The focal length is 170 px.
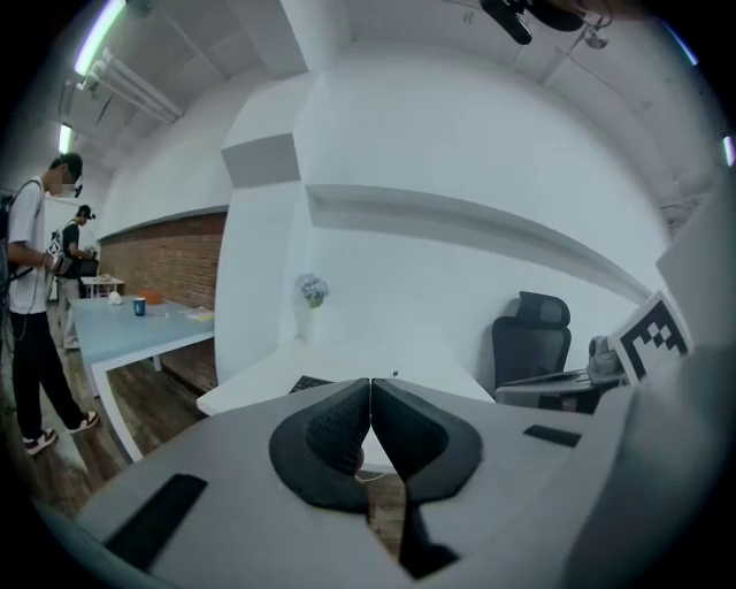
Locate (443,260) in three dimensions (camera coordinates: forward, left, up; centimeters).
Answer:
(80.7, -36.1, 15.7)

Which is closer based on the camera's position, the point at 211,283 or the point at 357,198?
the point at 357,198

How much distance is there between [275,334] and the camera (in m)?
0.660

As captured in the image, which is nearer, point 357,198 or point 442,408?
point 442,408

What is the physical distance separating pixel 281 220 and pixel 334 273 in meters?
0.340

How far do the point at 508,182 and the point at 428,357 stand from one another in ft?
3.108

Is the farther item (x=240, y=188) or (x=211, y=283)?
(x=211, y=283)

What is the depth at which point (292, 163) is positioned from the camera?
583mm

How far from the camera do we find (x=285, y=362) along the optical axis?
55.1 centimetres

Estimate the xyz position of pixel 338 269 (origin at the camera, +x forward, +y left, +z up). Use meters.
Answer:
(0.831, 0.151, 0.111)

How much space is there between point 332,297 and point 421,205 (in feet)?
2.029

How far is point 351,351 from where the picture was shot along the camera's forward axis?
0.770 meters

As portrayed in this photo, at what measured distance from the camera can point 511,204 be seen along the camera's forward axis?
2.016 ft

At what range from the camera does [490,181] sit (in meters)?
0.615

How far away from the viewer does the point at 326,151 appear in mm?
653

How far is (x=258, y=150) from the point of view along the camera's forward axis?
53.0cm

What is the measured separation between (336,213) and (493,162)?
82.4 cm

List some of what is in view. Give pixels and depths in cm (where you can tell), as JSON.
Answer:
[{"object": "standing person", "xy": [32, 303]}, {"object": "keyboard", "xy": [309, 383], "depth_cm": 43.6}]
